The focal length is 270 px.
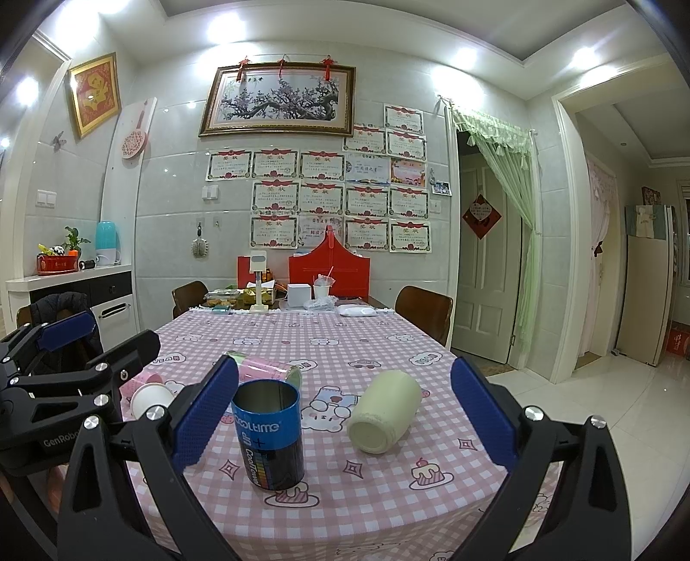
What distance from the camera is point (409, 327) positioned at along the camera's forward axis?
32.64 inches

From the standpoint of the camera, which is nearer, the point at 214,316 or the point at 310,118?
the point at 214,316

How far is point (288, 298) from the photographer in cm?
113.9

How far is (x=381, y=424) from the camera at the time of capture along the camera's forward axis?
0.862ft

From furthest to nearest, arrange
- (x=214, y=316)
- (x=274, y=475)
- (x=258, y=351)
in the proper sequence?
(x=214, y=316), (x=258, y=351), (x=274, y=475)

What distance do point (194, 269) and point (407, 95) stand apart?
1784mm

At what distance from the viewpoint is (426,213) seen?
158.5 cm

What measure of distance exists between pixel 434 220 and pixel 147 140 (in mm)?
1995

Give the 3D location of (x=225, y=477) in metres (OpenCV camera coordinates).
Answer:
(-0.130, 0.215, 0.214)

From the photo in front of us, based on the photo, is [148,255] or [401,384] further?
[148,255]

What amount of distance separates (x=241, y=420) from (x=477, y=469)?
10.67 inches

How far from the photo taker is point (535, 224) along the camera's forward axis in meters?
1.72

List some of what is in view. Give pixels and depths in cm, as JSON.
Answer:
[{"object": "pink checked tablecloth", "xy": [367, 345], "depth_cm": 67.8}, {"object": "cream cup", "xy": [383, 411], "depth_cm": 27.6}]

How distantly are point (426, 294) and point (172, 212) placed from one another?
1.49 m

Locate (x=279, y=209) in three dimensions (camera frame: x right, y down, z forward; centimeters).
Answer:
(-36.2, -41.1, 144.9)

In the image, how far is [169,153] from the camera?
50.28 inches

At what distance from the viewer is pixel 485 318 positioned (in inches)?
87.22

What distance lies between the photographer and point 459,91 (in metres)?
1.51
